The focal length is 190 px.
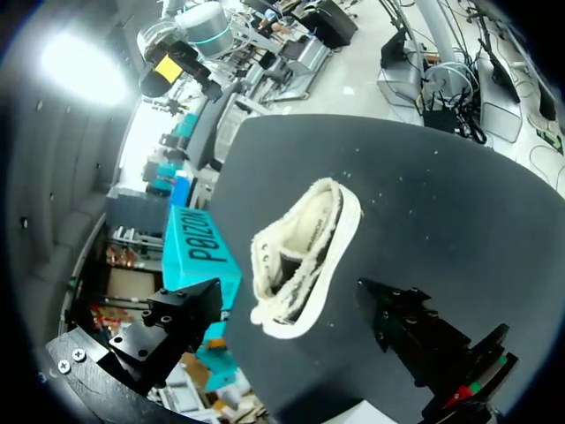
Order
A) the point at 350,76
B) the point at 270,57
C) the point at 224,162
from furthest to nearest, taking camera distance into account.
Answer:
the point at 270,57 → the point at 350,76 → the point at 224,162

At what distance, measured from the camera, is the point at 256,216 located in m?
0.44

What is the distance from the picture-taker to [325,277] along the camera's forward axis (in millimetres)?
249

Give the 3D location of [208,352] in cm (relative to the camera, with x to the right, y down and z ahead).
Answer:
(-71.4, 121.6, 124.9)

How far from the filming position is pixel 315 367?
24.0cm

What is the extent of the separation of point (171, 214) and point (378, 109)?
133.1 centimetres

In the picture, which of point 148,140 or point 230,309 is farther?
point 148,140

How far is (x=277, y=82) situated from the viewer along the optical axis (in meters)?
1.89

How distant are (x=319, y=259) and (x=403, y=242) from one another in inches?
4.23

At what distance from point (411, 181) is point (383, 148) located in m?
0.07

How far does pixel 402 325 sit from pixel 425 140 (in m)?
0.24

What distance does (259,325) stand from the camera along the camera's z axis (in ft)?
1.19

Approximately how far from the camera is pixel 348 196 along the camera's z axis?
23.9 centimetres

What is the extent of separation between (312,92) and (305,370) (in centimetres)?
198.1

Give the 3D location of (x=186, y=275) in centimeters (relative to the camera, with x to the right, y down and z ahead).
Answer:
(-21.8, 12.5, 34.7)

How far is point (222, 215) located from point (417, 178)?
56.0 centimetres

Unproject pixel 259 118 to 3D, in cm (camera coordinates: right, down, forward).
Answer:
(-9.5, -32.5, 55.2)

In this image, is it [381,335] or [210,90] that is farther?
[210,90]

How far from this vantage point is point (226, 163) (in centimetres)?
67.2

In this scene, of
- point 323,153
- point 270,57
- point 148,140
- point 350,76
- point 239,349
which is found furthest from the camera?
point 148,140

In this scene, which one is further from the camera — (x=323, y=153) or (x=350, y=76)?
(x=350, y=76)

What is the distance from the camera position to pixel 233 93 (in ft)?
3.38

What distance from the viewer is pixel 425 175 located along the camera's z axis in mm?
185
